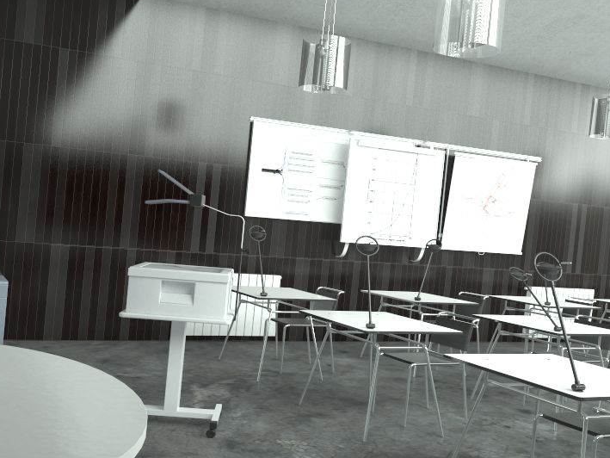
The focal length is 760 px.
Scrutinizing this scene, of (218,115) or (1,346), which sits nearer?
(1,346)

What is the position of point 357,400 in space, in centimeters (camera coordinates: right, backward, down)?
(38, -548, 124)

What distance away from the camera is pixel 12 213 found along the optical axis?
263 inches

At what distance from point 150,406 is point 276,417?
2.66 ft

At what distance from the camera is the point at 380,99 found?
8.31m

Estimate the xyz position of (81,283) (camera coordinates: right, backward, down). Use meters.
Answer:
(-2.06, -6.98, 0.50)

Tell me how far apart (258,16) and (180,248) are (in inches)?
96.2

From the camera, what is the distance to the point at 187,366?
6229 millimetres

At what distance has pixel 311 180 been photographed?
7.93 metres

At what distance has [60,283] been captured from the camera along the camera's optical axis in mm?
6901

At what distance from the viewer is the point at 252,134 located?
762 centimetres

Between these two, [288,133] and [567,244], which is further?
[567,244]

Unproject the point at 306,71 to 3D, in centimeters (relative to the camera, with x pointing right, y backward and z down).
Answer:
(1, -557, -114)

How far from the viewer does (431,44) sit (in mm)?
8400

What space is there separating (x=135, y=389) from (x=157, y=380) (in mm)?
333

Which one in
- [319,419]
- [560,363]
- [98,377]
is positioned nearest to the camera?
[98,377]

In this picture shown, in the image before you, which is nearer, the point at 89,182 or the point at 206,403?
the point at 206,403

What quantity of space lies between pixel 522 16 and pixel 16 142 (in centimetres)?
514

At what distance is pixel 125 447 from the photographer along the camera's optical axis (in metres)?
1.59

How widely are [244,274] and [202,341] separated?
2.57 feet

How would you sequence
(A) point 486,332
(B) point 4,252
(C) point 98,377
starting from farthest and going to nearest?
(A) point 486,332, (B) point 4,252, (C) point 98,377

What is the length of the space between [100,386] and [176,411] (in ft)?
7.97

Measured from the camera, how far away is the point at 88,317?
7029 millimetres
